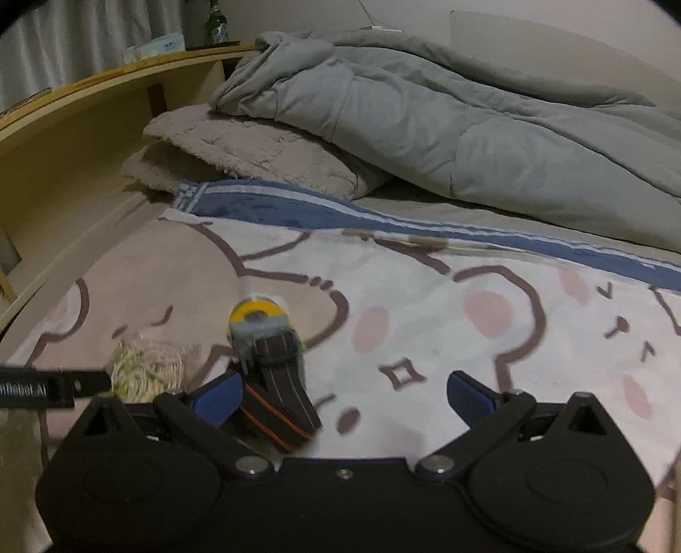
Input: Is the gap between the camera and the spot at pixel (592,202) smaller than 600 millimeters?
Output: yes
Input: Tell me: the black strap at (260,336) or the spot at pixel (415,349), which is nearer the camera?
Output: the black strap at (260,336)
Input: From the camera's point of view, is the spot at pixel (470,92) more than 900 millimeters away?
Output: no
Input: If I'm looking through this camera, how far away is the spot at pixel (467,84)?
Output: 494 millimeters
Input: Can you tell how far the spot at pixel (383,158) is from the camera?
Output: 448 millimeters
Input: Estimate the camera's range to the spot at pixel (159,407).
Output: 73 millimeters
